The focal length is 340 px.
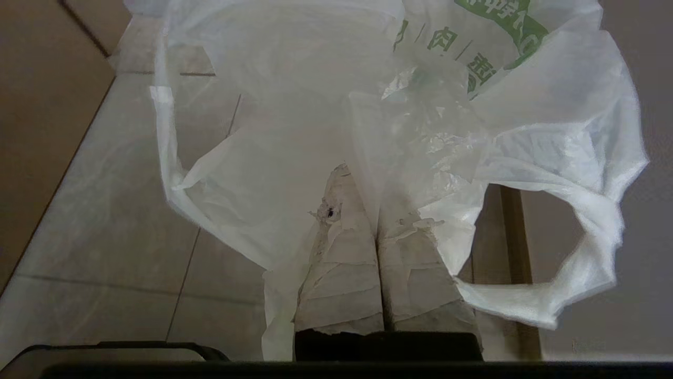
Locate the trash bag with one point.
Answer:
(431, 131)

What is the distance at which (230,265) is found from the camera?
740 millimetres

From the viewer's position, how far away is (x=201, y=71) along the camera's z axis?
1.004m

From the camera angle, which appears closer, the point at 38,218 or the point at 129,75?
the point at 38,218

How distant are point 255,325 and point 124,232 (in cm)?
39.3

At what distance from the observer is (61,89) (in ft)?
2.761

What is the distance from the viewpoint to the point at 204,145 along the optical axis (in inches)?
34.76

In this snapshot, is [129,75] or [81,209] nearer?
[81,209]

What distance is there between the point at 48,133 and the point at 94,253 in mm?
323

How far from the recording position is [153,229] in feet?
2.587

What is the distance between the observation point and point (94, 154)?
89.5 centimetres

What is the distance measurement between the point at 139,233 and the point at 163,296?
6.64 inches

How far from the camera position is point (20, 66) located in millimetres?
746

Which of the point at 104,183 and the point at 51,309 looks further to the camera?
the point at 104,183

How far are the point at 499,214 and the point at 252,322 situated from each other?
1.896ft

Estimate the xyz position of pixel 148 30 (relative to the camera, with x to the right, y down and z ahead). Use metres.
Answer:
(-0.617, -0.521, 1.103)

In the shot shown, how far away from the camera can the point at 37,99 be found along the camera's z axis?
0.784 m

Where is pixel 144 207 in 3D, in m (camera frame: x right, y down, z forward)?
(-0.465, 0.042, 0.817)
